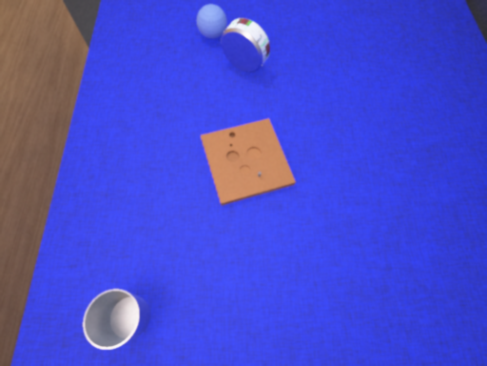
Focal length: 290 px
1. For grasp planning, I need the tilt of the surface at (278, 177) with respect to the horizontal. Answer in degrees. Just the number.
0
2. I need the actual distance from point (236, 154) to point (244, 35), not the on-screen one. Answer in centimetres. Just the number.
19
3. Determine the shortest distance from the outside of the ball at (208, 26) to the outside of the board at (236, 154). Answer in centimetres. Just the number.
20
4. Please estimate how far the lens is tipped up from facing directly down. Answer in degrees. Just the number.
24
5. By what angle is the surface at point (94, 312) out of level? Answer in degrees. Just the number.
87
